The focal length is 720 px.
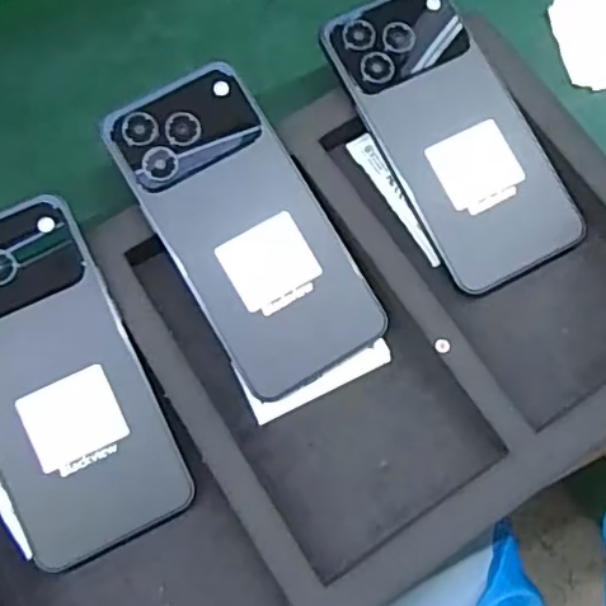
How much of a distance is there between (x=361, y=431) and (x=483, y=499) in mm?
64

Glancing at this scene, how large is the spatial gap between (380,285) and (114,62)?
0.20 m

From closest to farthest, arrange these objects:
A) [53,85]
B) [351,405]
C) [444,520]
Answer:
[444,520], [351,405], [53,85]

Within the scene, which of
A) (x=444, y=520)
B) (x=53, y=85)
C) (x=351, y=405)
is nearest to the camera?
(x=444, y=520)

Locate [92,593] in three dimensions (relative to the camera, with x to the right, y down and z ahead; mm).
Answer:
(-94, 130, 322)

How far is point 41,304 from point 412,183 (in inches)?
7.49

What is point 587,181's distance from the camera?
364 millimetres

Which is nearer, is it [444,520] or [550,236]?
[444,520]

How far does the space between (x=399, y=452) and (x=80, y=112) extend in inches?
10.08

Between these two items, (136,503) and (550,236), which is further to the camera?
(550,236)

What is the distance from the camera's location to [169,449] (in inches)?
13.12

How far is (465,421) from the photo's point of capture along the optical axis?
0.34 metres

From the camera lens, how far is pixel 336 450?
345 mm

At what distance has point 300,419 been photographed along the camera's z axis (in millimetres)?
349

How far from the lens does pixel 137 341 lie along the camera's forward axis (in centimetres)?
34.0

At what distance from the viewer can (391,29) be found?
375 millimetres

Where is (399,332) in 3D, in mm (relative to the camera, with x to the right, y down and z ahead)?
(48, 14, 357)

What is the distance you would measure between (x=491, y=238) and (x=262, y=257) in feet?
0.38

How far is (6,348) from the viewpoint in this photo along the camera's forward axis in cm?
33.2

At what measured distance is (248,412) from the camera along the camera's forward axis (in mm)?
346

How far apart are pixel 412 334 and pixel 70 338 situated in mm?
164

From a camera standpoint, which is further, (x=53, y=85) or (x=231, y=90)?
(x=53, y=85)

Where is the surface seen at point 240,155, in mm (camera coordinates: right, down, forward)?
(-31, -74, 358)
